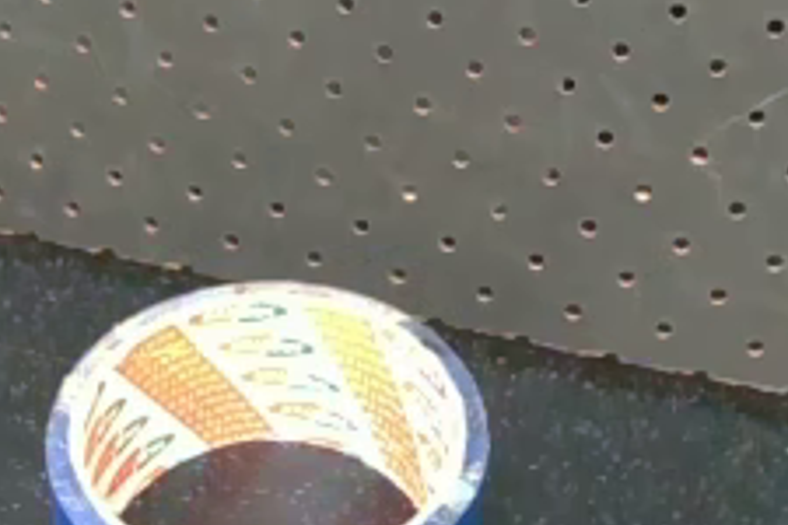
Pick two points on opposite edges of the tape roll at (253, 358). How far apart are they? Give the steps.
Real size ≈ 8.1 cm
Edge pixels: (57, 502), (478, 502)
Apparent size = 478 - 57 = 421 px
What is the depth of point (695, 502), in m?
0.295
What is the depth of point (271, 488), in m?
0.285
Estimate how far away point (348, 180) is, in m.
0.338
